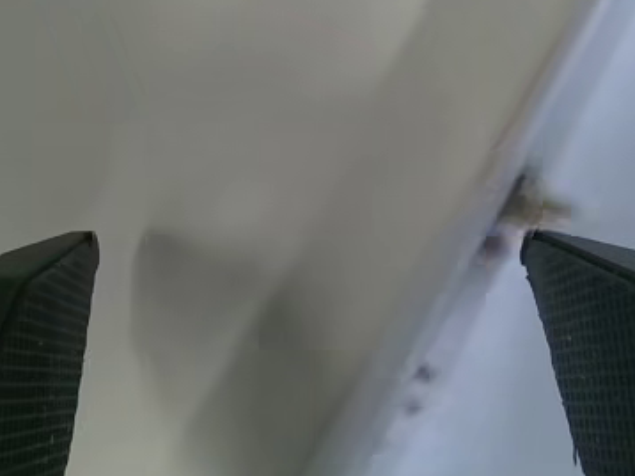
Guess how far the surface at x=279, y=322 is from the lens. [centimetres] 11.3
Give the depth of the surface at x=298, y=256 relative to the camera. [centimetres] 11.5
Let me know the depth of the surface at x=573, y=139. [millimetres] 121
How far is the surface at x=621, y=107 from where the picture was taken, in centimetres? 12.2
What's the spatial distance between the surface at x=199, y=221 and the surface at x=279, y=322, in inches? 0.8
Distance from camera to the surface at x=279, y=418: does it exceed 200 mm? no
